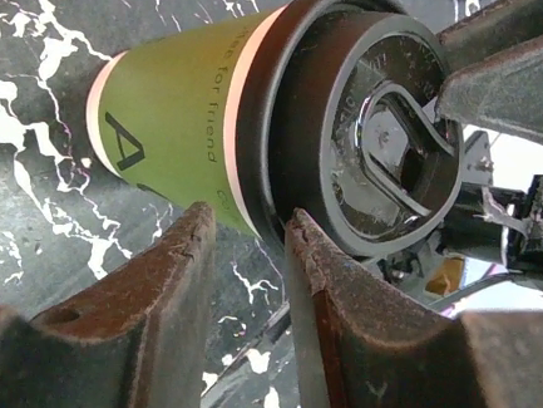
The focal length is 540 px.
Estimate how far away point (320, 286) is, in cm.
9.1
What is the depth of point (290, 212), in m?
0.146
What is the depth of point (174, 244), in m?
0.114
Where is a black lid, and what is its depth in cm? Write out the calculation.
Pixel: (364, 147)
Edge pixels: (365, 11), (365, 255)
Span in the image = 255 - 11 = 244 px
Actual span ≈ 6.9 cm
Distance = focal length · actual span / span in the image = 540 · 6.9 / 244 = 15.3 cm
